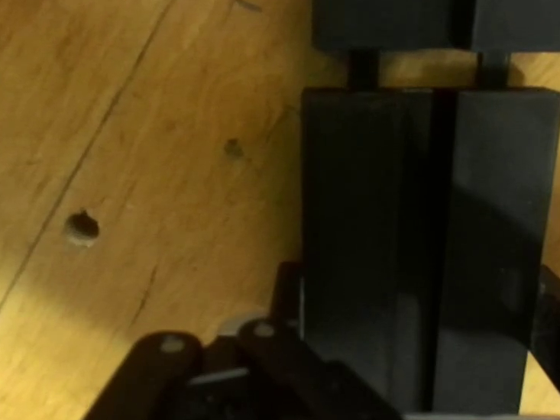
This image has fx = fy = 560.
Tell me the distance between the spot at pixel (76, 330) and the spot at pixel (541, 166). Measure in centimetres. 13.7 centimetres
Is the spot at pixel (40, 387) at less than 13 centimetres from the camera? Nope
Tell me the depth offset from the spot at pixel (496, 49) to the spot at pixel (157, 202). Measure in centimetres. 3.0 centimetres more distance.
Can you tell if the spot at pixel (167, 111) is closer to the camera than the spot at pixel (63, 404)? Yep
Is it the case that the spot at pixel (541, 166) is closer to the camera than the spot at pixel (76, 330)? Yep
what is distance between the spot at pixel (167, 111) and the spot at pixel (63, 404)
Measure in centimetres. Just about 9.9 centimetres.
